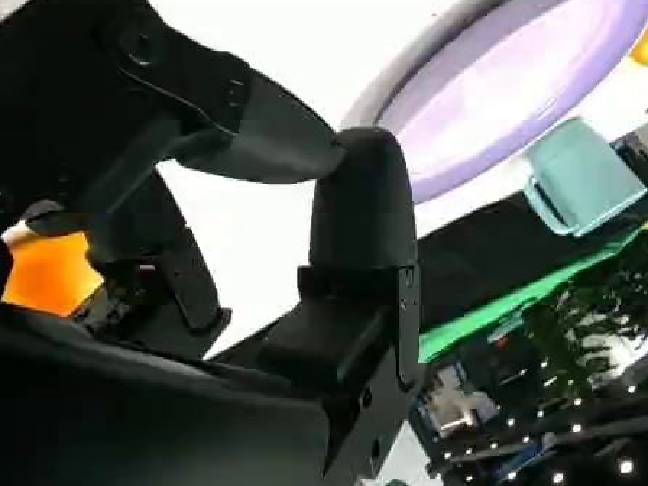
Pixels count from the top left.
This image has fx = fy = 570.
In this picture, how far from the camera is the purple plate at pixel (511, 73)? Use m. 0.345 m
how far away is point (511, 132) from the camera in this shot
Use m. 0.419 m
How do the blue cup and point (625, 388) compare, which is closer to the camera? The blue cup
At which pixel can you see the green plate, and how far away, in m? Can't see any green plate
